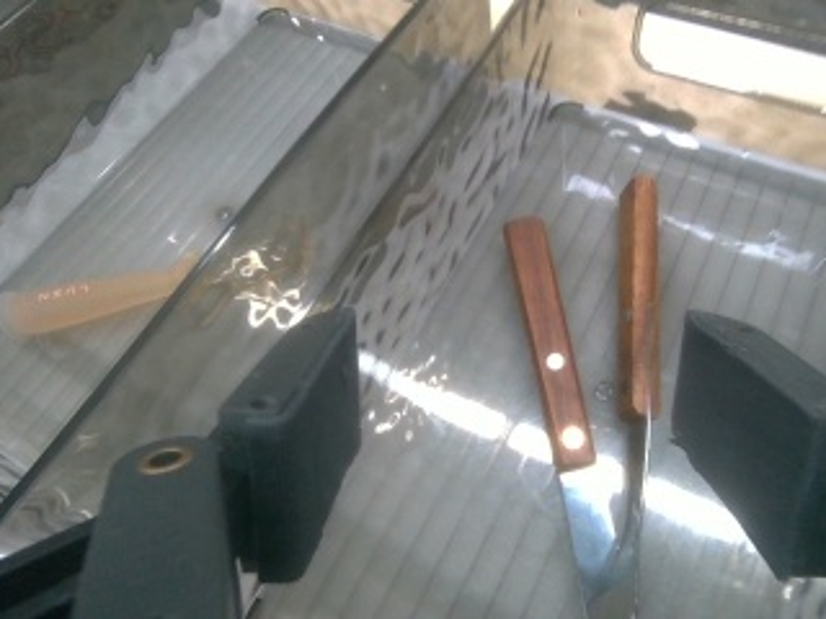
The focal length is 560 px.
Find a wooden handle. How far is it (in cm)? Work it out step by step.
Pixel: (525, 233)
Edges: (522, 221), (577, 467)
Size in pixels = √((577 − 522)² + (467 − 221)²) = 252 px
Real size ≈ 9.4 cm
Depth = focal length × real size ÷ size in pixels = 560 × 9.4 ÷ 252 = 20.9 cm
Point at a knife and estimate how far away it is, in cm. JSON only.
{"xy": [605, 527], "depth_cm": 18.1}
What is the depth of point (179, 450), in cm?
6.8
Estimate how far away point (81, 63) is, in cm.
25.7
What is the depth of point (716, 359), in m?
0.09
